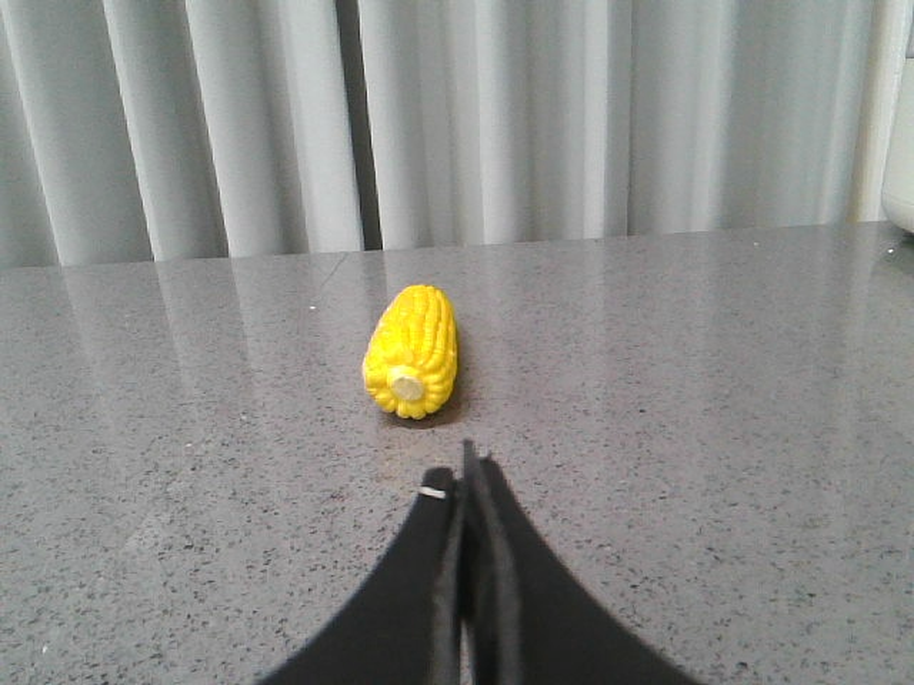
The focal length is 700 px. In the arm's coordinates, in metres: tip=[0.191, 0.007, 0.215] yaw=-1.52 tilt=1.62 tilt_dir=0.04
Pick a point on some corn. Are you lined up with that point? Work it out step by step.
Corn: at (414, 351)
Going straight down, the gripper lands: below the image
Offset right in the image ≈ -0.031 m
Offset up in the image ≈ 0.246 m
Image right, in the arm's axes = (cos(yaw), sin(yaw)) = (cos(-1.52), sin(-1.52)) = (0.051, -0.999)
Image up, in the arm's axes = (-sin(yaw), cos(yaw)) = (0.999, 0.051)
Move = offset right · image right + offset up · image up = -0.031 · (0.051, -0.999) + 0.246 · (0.999, 0.051) = (0.244, 0.044) m
Goal = tip + move = (0.191, 0.007) + (0.244, 0.044) = (0.435, 0.051) m
Length of the move = √(0.244² + 0.044²) = 0.248 m
Lined up (within 0.02 m)? 0.248 ≥ 0.02, so no
